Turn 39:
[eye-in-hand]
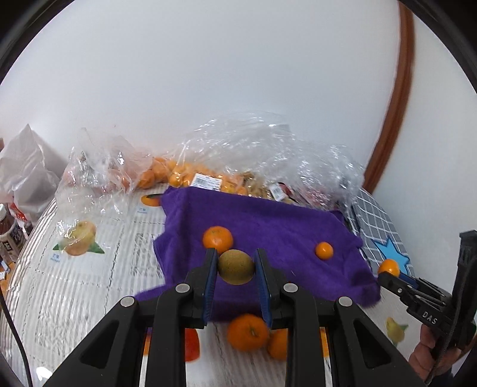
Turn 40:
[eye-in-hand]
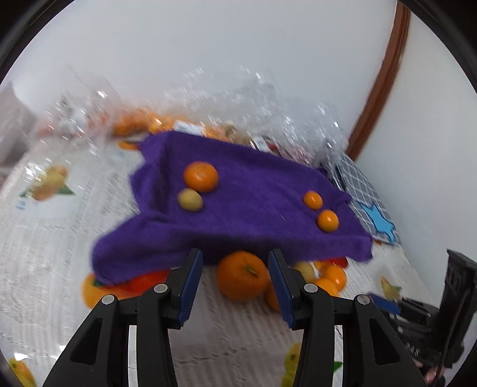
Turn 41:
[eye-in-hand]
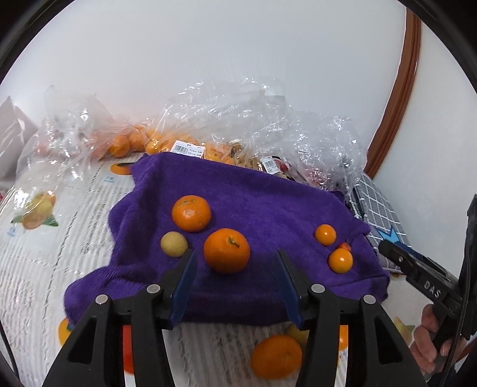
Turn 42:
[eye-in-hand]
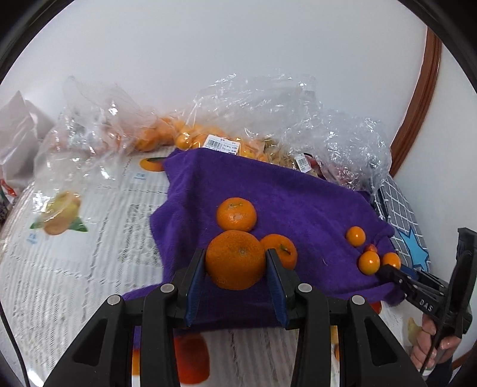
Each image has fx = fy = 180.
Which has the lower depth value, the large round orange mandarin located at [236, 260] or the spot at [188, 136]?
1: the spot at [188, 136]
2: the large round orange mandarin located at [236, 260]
2
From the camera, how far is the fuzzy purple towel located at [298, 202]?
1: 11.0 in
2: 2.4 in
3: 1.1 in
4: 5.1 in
1
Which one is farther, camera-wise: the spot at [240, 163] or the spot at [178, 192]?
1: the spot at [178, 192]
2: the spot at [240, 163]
2
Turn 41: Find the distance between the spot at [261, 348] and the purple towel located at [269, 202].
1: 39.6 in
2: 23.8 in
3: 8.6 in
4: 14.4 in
3
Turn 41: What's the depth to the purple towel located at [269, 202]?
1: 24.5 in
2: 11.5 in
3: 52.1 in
2
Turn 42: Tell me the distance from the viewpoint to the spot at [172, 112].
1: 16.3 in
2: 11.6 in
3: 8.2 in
2
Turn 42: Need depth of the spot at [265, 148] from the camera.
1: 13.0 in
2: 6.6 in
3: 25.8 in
1
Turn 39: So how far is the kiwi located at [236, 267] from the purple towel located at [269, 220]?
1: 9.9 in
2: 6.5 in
1
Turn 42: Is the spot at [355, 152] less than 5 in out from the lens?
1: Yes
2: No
2
